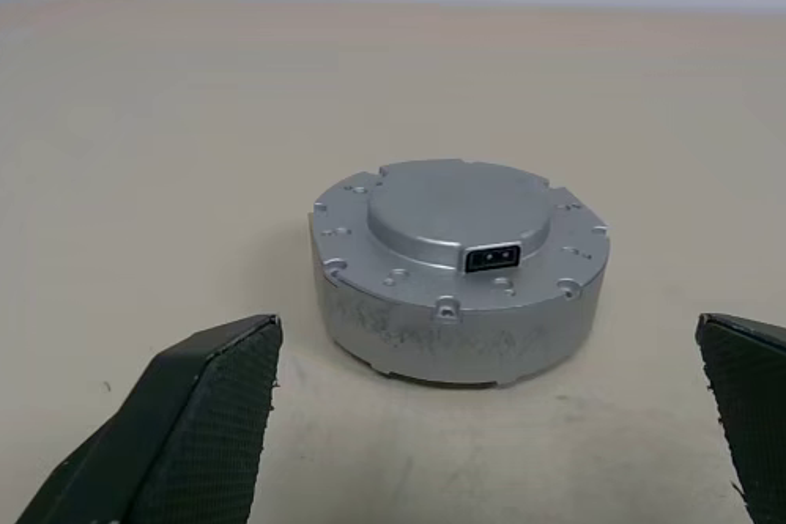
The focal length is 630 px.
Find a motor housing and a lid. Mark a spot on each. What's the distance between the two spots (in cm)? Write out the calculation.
Motor housing: pixel (460, 274), depth ≈ 17.6 cm
Lid: pixel (463, 210), depth ≈ 18.9 cm
Offset in the image plane ≈ 2.0 cm
Depth offset = 18.9 - 17.6 = 1.3 cm
Total distance = sqrt(offset in the image plane^2 + depth offset^2) = sqrt(2.0^2 + 1.3^2) = 2.4 cm
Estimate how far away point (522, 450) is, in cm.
16.8
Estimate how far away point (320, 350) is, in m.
0.200
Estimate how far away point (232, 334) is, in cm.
8.6
